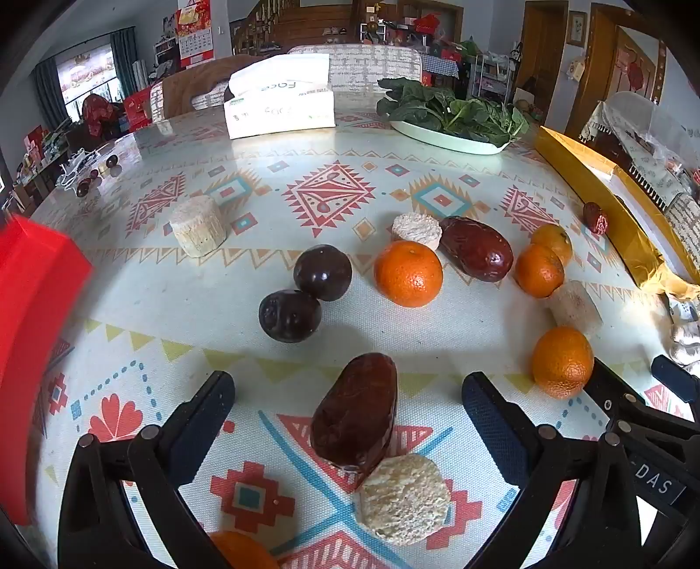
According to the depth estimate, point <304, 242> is 167 millimeters from the camera.
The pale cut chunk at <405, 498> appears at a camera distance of 67 millimeters.
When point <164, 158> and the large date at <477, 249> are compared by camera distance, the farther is point <164, 158>.
